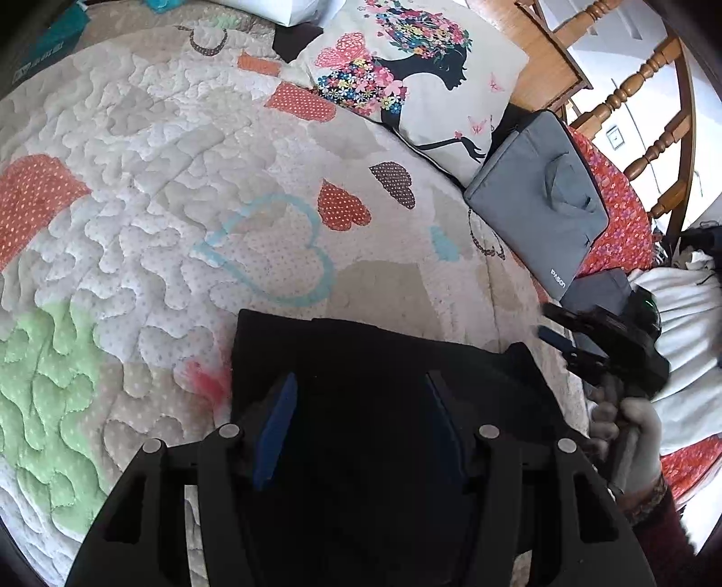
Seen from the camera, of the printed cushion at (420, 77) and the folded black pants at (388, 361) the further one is the printed cushion.
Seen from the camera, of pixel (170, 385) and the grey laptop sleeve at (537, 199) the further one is the grey laptop sleeve at (537, 199).
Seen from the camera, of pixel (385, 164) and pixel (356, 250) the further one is pixel (385, 164).
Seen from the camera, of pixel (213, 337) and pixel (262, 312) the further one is pixel (262, 312).
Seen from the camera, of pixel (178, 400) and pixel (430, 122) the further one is pixel (430, 122).
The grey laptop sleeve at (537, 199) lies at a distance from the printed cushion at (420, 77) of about 33 cm.
